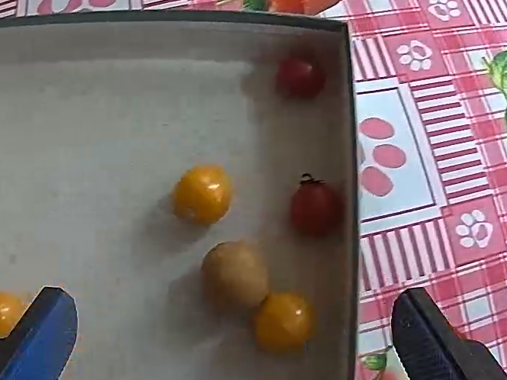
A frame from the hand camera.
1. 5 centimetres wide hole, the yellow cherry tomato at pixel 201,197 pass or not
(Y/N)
Y.
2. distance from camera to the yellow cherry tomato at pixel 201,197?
Approx. 19 centimetres.
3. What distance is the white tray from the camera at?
Approx. 22 centimetres.
